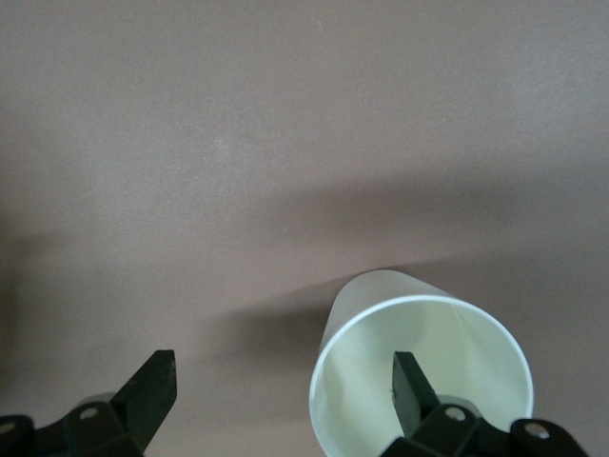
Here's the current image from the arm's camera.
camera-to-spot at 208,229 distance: 20.6 cm.
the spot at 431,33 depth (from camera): 19.0 cm.
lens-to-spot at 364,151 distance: 19.9 cm.
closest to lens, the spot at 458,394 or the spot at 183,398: The spot at 458,394.
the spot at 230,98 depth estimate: 19.8 cm.
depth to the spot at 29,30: 19.7 cm.
